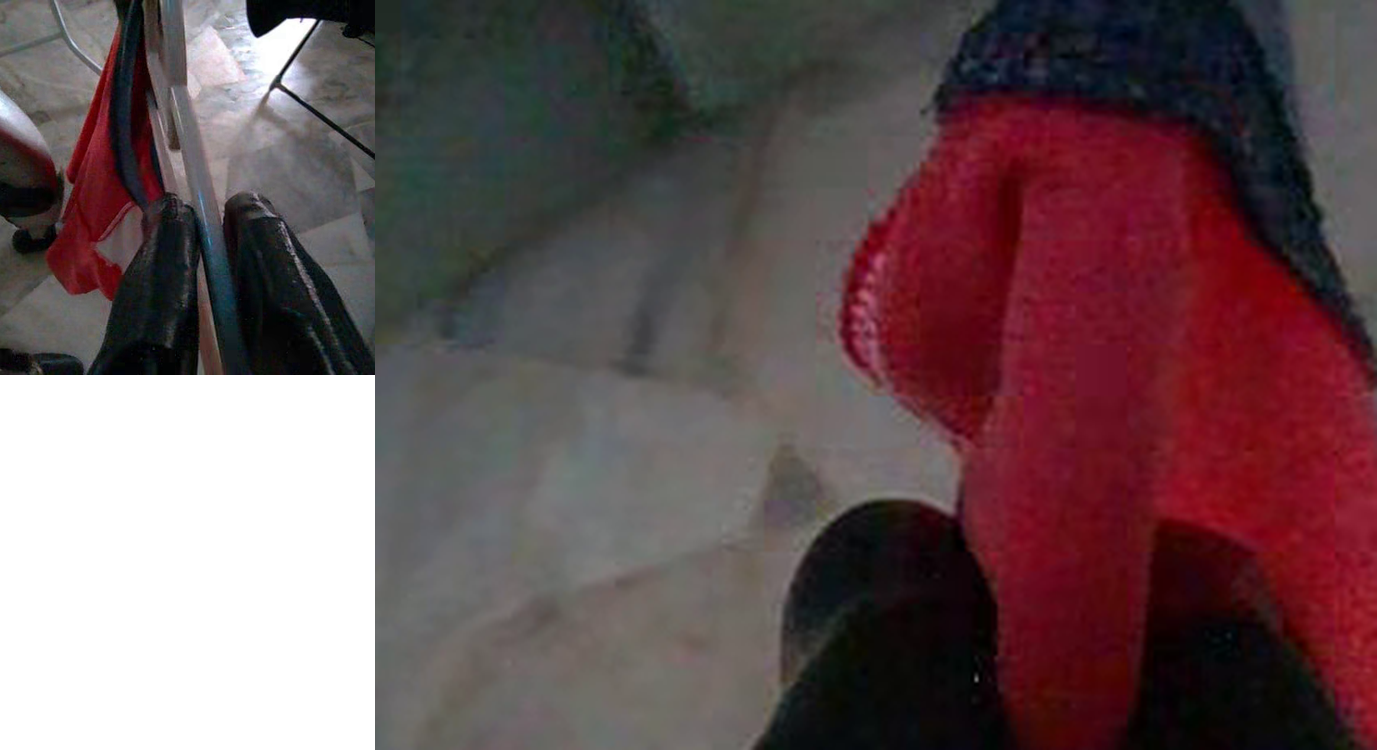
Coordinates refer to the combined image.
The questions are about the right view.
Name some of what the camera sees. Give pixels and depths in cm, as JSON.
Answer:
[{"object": "red garment", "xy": [1097, 417], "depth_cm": 6.7}]

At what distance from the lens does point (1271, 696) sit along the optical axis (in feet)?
0.203

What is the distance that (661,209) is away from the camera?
0.855m

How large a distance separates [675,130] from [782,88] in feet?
0.248

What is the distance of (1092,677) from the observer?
0.209ft

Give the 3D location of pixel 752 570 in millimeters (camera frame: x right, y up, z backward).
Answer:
(-70, -111, -745)

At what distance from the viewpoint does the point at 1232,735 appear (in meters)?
0.060

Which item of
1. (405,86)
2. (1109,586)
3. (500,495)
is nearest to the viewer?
(1109,586)

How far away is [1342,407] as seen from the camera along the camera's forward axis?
106 millimetres

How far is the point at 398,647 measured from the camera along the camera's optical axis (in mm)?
789

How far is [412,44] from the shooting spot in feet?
1.918

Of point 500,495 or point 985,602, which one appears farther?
point 500,495

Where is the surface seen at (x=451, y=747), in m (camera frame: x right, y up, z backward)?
(-0.246, -0.216, -0.754)

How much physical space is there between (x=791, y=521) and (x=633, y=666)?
0.401 feet

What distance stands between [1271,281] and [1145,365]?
32 millimetres

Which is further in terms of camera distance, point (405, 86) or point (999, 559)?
point (405, 86)

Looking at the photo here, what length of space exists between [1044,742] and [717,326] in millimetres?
759

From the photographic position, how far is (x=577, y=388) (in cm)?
82.4
